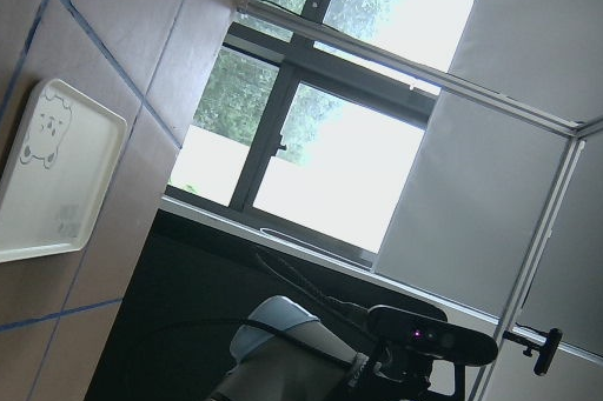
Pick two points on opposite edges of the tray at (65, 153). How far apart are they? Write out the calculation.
True span ≈ 22.4 cm
Opposite edges: (27, 258), (85, 95)
Span in pixels = sqrt((85 - 27)^2 + (258 - 95)^2) = 173 px
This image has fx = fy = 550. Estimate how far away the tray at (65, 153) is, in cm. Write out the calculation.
Distance = focal length * true span / span in pixels = 550 * 22.4 / 173 = 71.2 cm
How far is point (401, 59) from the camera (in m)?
1.322
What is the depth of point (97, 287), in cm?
109.0
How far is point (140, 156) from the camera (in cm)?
105.1
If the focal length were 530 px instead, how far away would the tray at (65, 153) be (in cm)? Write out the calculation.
Distance = focal length * true span / span in pixels = 530 * 22.4 / 173 = 68.6 cm
